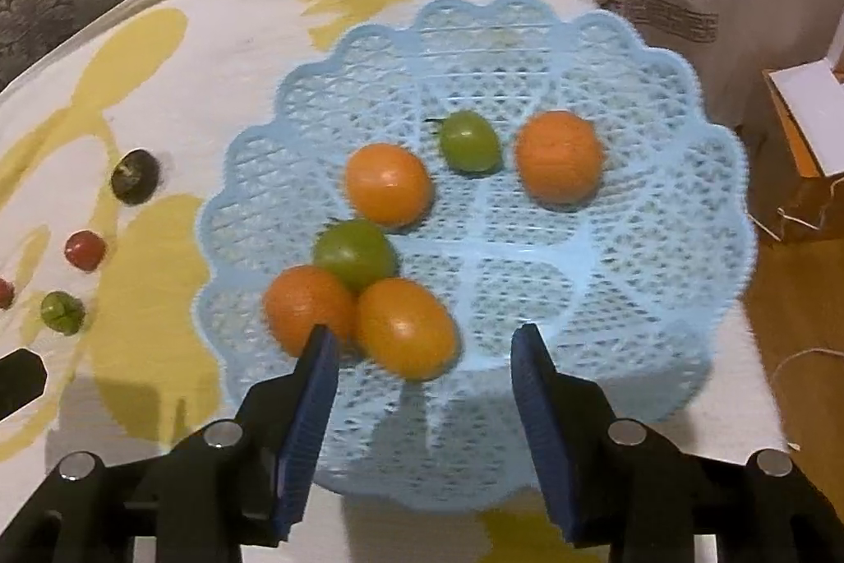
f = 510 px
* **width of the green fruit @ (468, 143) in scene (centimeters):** 3
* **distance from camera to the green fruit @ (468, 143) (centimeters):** 22
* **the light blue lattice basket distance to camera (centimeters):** 19
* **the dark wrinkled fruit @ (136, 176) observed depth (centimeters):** 30
